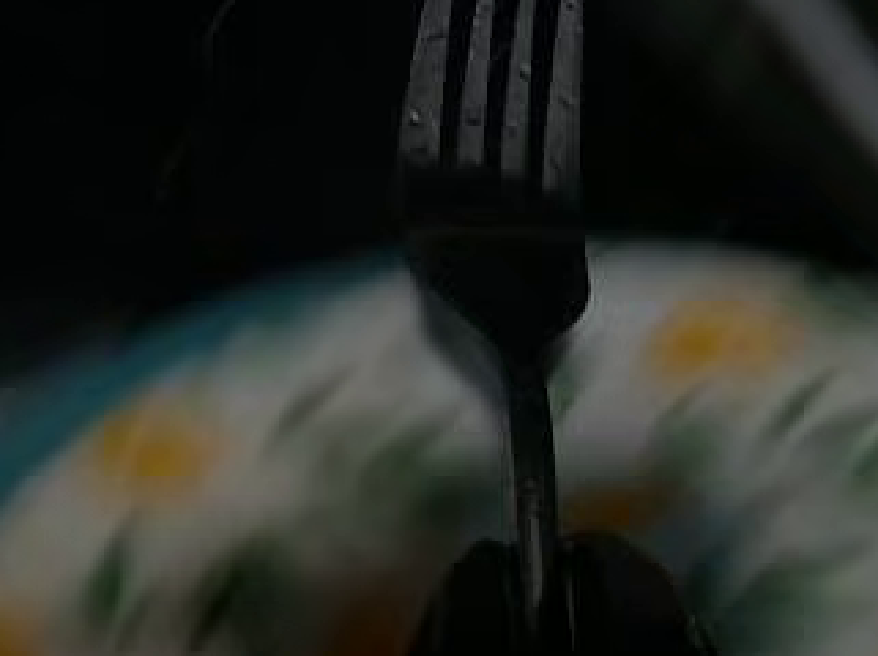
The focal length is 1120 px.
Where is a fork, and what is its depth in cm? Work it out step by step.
Location: (493, 239)
Edges: (412, 269), (587, 266)
Size in the image = √((587 − 412)² + (269 − 266)²) = 175 px
Actual size ≈ 2.2 cm
Depth = focal length × actual size / size in the image = 1120 × 2.2 / 175 = 14.1 cm
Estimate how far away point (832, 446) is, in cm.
15.9
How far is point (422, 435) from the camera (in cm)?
14.9
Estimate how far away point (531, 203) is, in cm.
14.4
